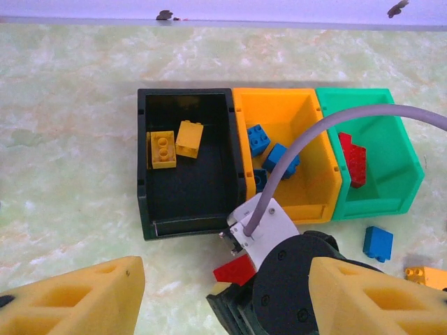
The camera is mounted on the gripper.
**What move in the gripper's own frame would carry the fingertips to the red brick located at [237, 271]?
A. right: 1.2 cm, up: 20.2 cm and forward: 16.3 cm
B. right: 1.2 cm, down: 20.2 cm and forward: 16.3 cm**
B

